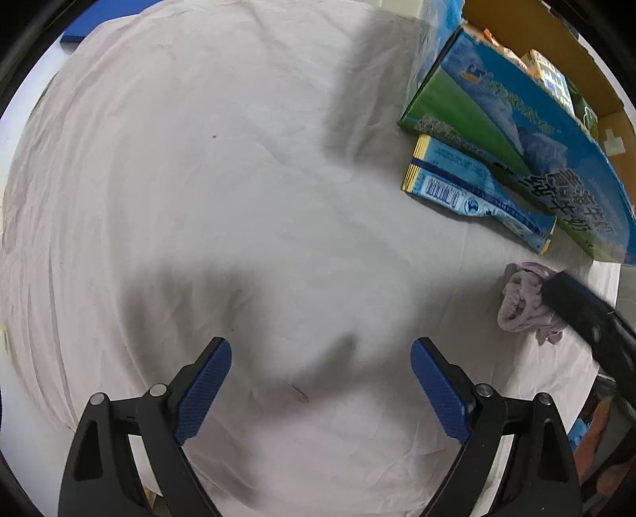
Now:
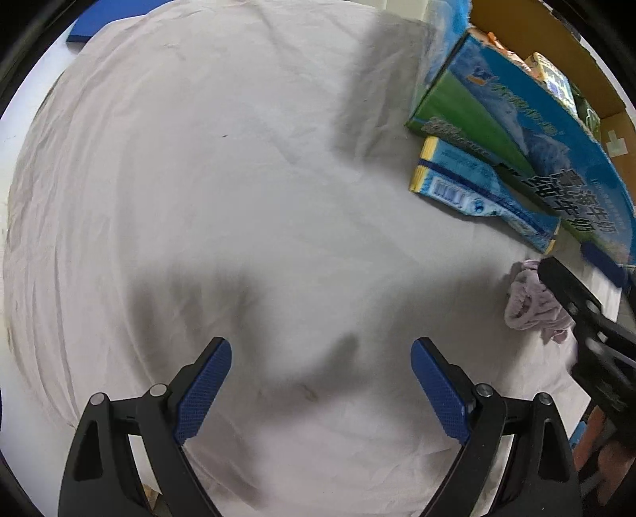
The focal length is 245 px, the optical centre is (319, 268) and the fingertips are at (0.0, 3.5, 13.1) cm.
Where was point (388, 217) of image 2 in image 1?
[380, 217]
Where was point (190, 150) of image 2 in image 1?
[182, 150]
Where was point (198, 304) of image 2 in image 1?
[190, 306]
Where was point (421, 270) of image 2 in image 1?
[415, 271]
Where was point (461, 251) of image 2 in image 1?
[456, 251]
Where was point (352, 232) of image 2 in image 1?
[344, 232]
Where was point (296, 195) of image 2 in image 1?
[286, 194]
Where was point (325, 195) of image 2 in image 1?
[315, 195]
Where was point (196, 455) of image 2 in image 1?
[191, 458]
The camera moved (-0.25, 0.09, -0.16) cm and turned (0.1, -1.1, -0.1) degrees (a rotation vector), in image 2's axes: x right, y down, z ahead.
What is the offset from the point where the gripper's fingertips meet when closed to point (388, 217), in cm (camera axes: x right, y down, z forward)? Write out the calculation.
In image 1: (380, 217)
Lens distortion: small
Corrected for the turn = (380, 217) rotated by (-0.1, 1.1, 0.1) degrees = (385, 217)
Shift in x = 385 - 388 = -3 px, too small to triangulate
Depth: about 16.8 cm
Right of the camera: about 5.0 cm
Down from the camera: about -3.7 cm
From the fingertips = (right, down, depth) - fingertips = (5.0, -3.7, 16.8) - (0.0, 3.5, 13.1) = (5.0, -7.2, 3.7) cm
Is that point where the fingertips would close? no
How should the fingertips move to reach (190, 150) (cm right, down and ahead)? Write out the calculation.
In image 1: (182, 150)
Lens distortion: too large to triangulate
Depth: about 15.9 cm
Right of the camera: about -10.4 cm
Down from the camera: about -9.5 cm
From the fingertips = (right, down, depth) - fingertips = (-10.4, -9.5, 15.9) - (0.0, 3.5, 13.1) = (-10.4, -13.0, 2.8) cm
Is that point where the fingertips would close? no
